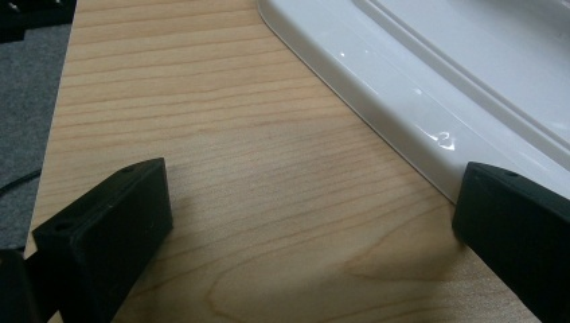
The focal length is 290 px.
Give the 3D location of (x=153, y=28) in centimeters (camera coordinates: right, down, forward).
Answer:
(-6.2, -6.3, 13.7)

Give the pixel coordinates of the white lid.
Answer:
[436,81]

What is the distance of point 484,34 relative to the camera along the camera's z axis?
135 millimetres

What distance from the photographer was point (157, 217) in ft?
0.260

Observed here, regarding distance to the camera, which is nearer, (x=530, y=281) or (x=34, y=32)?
(x=530, y=281)

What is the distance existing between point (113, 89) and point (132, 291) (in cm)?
8.2

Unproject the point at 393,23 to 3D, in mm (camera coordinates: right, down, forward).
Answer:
(48, -62, 130)

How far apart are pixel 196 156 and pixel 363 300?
3.00 inches

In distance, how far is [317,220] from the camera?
4.00 inches

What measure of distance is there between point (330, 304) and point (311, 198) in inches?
1.37

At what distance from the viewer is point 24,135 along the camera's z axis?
865 millimetres

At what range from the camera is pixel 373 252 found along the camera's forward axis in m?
0.097

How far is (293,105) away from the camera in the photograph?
120mm

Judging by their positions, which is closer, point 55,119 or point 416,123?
point 416,123

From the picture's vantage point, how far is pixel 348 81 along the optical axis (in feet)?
0.375

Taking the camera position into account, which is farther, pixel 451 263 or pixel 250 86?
pixel 250 86

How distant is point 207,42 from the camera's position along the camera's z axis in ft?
0.440

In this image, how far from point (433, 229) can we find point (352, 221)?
2.8cm
